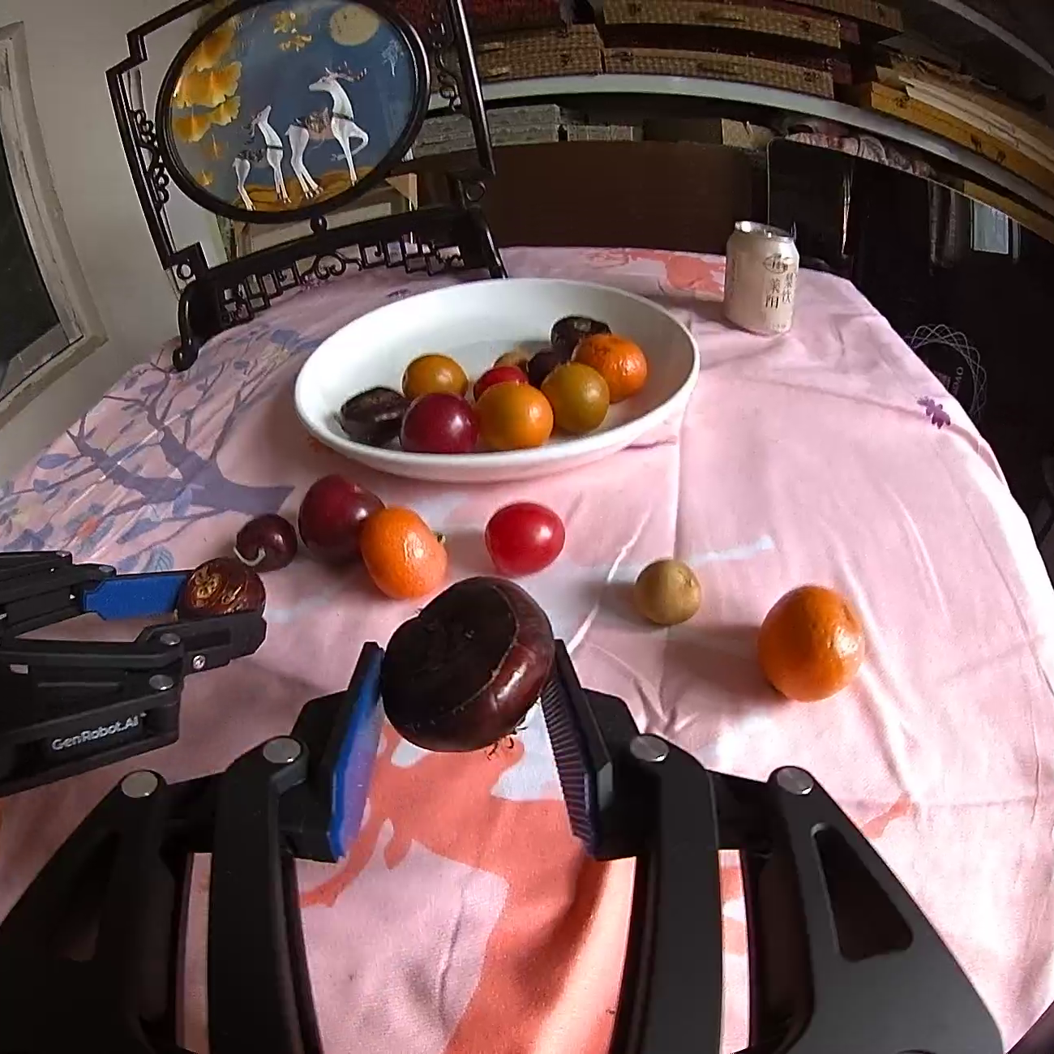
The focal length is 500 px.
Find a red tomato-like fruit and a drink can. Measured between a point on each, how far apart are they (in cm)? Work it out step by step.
Red tomato-like fruit: at (521, 536), depth ≈ 19.5 cm
Drink can: at (760, 254), depth ≈ 30.1 cm
Difference in the image plane ≈ 30.5 cm
Depth difference = 30.1 - 19.5 = 10.6 cm
Total distance = √(difference in the image plane² + depth difference²) = √(30.5² + 10.6²) = 32.3 cm
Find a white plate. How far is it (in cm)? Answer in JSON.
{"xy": [472, 323], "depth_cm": 38.1}
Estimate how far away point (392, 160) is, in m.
0.427
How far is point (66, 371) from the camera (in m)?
0.947
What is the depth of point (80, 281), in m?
0.920
